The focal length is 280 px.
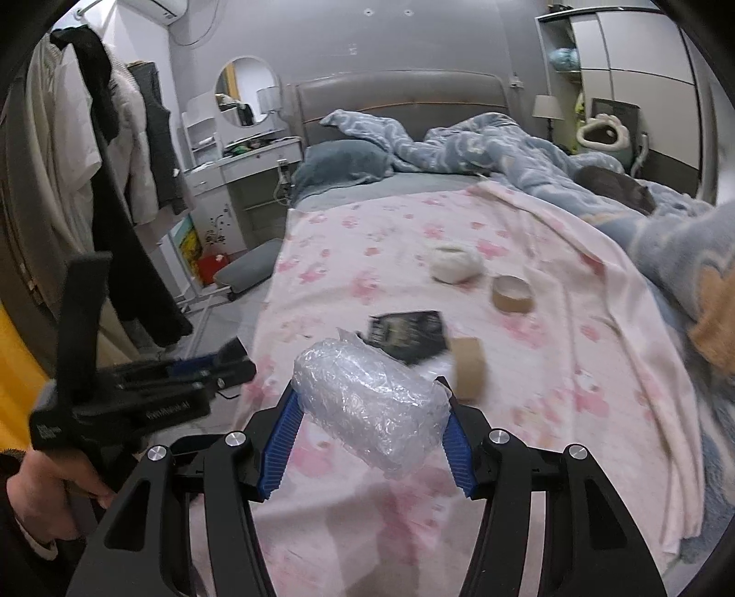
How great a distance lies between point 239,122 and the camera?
1.466 metres

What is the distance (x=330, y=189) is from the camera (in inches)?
37.15

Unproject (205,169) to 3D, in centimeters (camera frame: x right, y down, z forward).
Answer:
(-94.1, -81.5, 130.2)

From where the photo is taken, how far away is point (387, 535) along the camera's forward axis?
0.125 m

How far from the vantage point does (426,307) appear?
30.3 cm

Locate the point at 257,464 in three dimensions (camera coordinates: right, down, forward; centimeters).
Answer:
(-3.0, 4.3, 6.5)

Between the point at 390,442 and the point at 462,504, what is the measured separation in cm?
10.0

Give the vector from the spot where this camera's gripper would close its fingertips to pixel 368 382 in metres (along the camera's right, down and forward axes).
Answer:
(0.000, -0.010, -0.028)

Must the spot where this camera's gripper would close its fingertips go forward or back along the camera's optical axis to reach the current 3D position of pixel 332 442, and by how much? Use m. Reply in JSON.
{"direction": "forward", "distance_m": 0.060}

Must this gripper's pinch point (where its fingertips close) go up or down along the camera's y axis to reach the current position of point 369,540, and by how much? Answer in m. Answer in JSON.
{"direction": "down", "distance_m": 0.098}

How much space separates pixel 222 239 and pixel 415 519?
1.804 metres

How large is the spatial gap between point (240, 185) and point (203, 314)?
914 millimetres

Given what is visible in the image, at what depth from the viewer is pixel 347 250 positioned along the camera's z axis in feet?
1.511

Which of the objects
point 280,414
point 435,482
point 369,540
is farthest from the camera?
point 435,482

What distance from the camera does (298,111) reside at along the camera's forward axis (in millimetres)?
1370

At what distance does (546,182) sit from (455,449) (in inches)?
21.88

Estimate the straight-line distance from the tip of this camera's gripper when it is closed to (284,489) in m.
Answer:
0.111

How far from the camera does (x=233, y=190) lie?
4.904ft

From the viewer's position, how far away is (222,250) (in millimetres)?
1600

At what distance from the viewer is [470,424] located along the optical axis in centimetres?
8.2

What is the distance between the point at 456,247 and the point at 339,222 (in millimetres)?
341

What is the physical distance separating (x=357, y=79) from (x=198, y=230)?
137.7cm

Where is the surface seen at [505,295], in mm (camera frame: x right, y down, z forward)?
(144, -15, 268)

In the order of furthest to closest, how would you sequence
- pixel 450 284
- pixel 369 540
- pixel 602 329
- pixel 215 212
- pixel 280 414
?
1. pixel 215 212
2. pixel 450 284
3. pixel 602 329
4. pixel 369 540
5. pixel 280 414

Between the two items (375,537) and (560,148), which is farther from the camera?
(560,148)

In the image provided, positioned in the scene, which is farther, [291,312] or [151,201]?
[151,201]

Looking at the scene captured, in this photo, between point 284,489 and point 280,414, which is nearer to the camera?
point 280,414
